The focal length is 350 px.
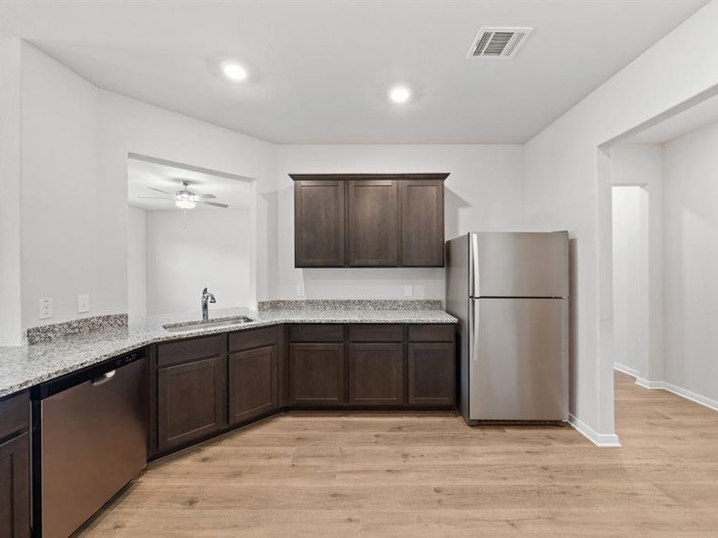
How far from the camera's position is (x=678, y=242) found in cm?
376

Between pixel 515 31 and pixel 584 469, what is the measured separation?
2833 millimetres

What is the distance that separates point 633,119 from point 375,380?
9.25 feet

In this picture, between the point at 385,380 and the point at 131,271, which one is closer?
the point at 385,380

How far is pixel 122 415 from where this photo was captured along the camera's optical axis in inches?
82.1

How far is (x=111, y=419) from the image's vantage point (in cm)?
199

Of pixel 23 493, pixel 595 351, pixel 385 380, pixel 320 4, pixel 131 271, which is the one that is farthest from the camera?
pixel 131 271

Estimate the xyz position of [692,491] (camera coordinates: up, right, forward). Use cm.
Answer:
(-136, 203, 216)

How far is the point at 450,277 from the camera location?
143 inches

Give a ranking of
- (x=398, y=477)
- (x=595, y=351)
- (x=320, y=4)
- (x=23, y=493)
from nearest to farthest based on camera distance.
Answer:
(x=23, y=493) → (x=320, y=4) → (x=398, y=477) → (x=595, y=351)

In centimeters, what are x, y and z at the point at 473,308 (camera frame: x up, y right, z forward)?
(-33, 97, 300)

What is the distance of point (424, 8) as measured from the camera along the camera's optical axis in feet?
6.19

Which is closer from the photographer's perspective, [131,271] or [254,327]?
[254,327]

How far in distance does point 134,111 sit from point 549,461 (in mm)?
4153

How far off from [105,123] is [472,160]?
11.5ft

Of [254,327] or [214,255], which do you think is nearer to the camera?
[254,327]

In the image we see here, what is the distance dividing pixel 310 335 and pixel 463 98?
2438mm

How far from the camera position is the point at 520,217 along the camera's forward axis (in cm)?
402

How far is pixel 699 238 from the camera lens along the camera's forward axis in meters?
3.54

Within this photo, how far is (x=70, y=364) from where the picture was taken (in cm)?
172

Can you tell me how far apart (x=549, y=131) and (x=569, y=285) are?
1537mm

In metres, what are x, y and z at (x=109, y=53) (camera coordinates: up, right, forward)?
(1.39, -1.62, 2.27)

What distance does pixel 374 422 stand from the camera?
10.3 feet
